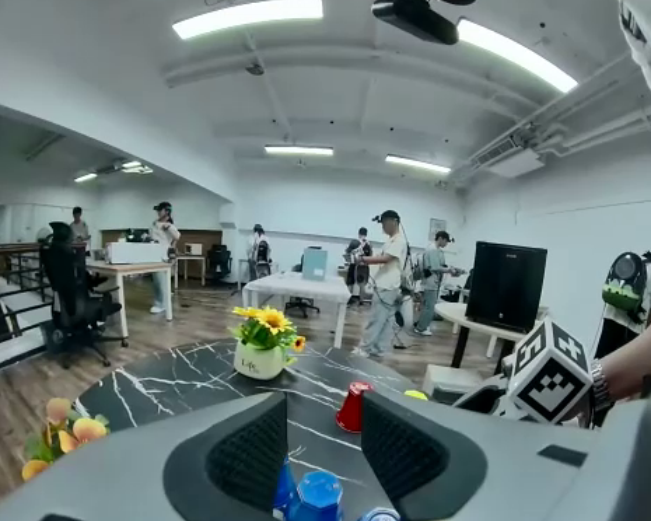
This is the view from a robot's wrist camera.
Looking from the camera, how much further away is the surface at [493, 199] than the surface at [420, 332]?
About 0.80 m.
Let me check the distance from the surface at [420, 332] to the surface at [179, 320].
Looks like 3.70 m.
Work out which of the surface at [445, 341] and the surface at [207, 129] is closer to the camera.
The surface at [445, 341], it seems.
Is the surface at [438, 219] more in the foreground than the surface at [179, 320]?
No
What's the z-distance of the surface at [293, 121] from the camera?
Roughly 3.82 m.
